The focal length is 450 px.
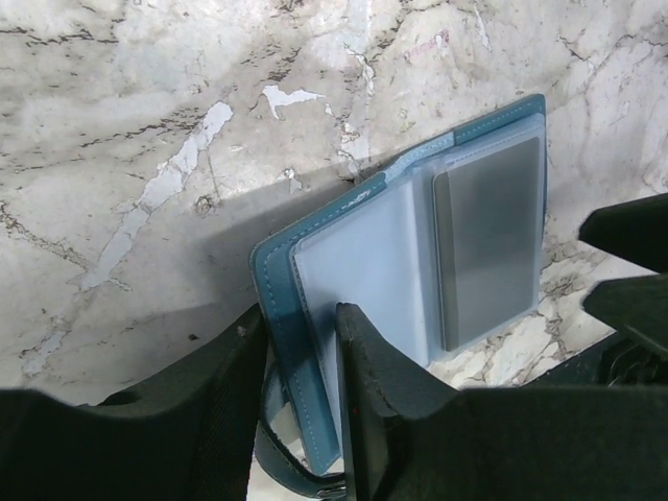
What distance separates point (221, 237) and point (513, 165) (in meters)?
0.12

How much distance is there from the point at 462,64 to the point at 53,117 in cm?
13.9

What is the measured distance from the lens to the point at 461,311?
19.9cm

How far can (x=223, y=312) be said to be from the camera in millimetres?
146

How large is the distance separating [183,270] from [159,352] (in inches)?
1.06

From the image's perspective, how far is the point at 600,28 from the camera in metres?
0.21

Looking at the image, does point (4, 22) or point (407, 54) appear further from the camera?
point (407, 54)

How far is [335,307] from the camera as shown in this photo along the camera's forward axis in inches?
5.64

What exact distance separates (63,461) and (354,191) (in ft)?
0.41

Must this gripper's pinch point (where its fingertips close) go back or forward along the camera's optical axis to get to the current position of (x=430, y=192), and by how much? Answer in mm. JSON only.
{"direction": "forward", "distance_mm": 21}

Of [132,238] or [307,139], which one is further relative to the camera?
[307,139]

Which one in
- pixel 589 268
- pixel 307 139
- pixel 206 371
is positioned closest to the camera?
pixel 206 371

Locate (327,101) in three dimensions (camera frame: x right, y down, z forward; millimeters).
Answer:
(-2, -47, 144)

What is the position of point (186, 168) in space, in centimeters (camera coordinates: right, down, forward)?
(-4.1, -2.3, 12.5)

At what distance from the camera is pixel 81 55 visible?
0.340 feet

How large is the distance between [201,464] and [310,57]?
115 mm

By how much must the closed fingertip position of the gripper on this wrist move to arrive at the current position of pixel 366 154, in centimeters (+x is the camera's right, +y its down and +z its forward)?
(2.2, -5.4, 1.1)

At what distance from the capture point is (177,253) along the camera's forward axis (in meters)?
0.13

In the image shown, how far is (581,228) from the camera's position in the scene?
0.644ft

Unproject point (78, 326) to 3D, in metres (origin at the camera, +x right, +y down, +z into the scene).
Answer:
(-0.070, 0.021, 0.122)

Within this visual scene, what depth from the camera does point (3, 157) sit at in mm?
101

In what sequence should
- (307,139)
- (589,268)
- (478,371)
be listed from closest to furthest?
(307,139), (478,371), (589,268)

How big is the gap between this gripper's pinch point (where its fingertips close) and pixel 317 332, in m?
0.009

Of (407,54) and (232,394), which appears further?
(407,54)

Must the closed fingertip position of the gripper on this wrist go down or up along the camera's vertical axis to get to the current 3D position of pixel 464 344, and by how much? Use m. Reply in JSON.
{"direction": "down", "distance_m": 0.023}

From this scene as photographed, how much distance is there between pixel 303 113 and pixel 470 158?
0.228 feet

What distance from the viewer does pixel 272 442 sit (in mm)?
159
